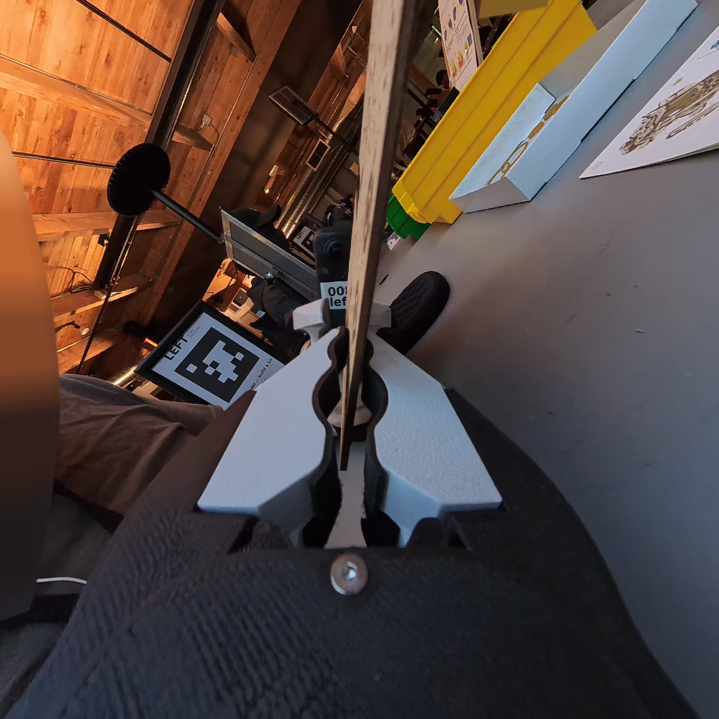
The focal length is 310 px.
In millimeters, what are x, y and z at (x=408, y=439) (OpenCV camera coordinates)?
(12, 20, 79)

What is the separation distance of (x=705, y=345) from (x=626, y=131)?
0.665 feet

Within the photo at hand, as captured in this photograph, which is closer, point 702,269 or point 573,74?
point 702,269

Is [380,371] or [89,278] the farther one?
[89,278]

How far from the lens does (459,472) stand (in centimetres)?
7.1

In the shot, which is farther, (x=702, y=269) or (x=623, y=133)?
(x=623, y=133)

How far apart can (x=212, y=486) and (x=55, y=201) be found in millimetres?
4591

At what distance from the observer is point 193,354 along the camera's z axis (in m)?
0.798

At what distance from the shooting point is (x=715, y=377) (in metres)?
0.096

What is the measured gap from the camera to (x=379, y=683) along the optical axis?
4.0 centimetres

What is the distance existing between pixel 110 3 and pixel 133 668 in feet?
13.832

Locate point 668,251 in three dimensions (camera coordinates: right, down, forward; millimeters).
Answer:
(132, -46, 136)

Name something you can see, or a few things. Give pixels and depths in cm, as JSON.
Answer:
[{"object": "booklet", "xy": [669, 115], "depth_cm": 18.7}, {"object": "yellow bin", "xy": [487, 103], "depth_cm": 41.1}, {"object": "white box", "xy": [568, 115], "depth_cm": 26.1}]

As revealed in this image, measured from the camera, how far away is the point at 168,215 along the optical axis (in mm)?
4681

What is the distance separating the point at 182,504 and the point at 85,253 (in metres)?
5.256

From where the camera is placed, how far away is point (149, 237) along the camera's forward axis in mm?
4734

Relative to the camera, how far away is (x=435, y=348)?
0.277m

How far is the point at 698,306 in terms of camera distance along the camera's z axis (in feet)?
0.368
